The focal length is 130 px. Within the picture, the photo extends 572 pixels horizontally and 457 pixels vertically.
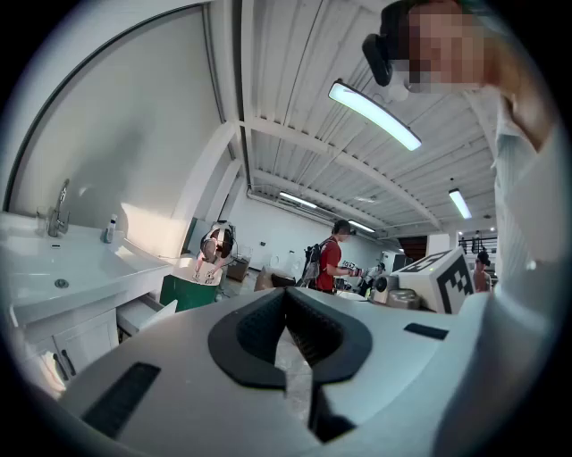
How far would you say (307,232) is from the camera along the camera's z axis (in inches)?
162.53

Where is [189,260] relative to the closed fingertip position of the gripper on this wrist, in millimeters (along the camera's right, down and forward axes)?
(-1243, 403, 1410)

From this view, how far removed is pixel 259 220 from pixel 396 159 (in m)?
3.518

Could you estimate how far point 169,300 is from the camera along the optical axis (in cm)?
72.7

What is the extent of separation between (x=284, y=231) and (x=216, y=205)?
2247mm

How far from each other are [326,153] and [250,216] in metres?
2.824

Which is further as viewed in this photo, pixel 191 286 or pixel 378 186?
pixel 378 186

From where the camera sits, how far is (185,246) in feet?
6.339

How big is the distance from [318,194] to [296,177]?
746 mm

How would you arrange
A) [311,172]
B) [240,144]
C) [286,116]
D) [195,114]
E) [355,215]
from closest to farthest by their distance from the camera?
[195,114] < [286,116] < [240,144] < [311,172] < [355,215]

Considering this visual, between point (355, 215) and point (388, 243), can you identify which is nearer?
point (355, 215)

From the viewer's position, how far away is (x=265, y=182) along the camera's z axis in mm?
3535

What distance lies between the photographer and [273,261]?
155.73 inches

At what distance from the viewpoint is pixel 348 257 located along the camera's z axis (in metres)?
3.936

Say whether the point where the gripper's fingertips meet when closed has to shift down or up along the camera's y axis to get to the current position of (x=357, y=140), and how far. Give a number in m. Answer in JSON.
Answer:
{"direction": "up", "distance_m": 1.212}

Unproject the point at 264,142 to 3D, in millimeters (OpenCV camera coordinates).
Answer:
(-349, -1475, 2158)

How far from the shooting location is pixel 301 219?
4.160 metres

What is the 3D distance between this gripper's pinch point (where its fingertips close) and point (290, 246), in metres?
3.979

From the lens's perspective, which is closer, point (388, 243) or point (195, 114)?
point (195, 114)

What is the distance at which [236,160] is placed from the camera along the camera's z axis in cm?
241.1

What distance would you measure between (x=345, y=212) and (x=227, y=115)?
11.731ft

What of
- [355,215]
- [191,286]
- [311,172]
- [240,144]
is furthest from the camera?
[355,215]

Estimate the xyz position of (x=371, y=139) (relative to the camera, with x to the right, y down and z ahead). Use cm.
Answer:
(115.6, -113.5, 142.0)

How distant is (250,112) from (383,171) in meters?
2.225

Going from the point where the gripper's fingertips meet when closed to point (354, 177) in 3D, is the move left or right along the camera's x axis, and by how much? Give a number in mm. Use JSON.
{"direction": "right", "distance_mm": 1317}

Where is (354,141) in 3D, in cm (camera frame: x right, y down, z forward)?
(97.4, -116.3, 156.3)

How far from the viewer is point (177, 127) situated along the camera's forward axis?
846 millimetres
